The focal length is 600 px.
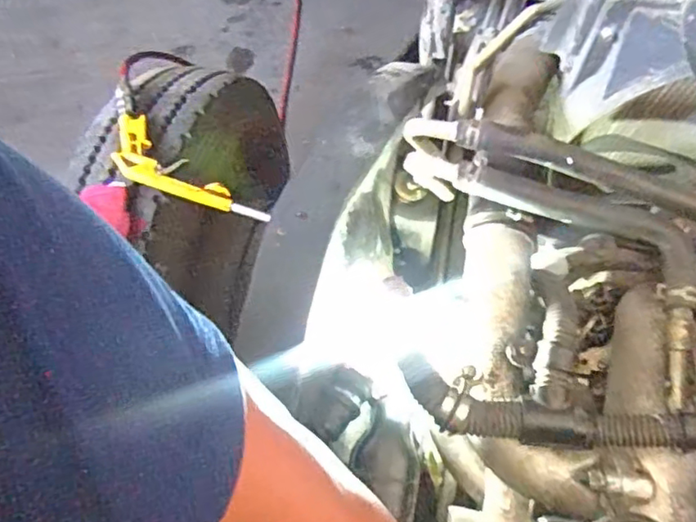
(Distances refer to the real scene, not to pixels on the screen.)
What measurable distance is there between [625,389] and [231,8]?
1643 millimetres

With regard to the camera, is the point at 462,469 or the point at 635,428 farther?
the point at 462,469

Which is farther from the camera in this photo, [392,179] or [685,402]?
[392,179]

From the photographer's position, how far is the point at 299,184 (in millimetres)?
605

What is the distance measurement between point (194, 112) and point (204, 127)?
3.9cm

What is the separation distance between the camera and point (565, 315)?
501mm

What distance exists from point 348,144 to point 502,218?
0.17m

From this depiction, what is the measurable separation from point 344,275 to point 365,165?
11.1cm

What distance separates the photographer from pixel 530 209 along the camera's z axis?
528 mm

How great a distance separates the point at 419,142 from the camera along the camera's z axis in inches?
22.96

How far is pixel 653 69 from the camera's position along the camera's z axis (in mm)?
642

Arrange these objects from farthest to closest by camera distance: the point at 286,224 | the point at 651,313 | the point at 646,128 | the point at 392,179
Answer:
the point at 646,128
the point at 392,179
the point at 286,224
the point at 651,313

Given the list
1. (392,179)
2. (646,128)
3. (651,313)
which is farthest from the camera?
(646,128)

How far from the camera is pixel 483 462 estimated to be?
52.3 centimetres

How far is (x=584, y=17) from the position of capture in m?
0.70

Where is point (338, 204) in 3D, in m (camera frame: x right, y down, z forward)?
(-0.010, -0.056, 0.590)

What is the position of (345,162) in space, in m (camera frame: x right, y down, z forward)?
(-0.002, -0.099, 0.605)

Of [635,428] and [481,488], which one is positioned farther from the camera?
[481,488]

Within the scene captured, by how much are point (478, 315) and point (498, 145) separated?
17.9 centimetres

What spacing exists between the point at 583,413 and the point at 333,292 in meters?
0.25

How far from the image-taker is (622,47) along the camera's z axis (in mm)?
658

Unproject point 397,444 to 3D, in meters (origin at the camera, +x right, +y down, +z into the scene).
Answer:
(0.041, 0.155, 0.511)

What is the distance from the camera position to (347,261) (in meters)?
0.60
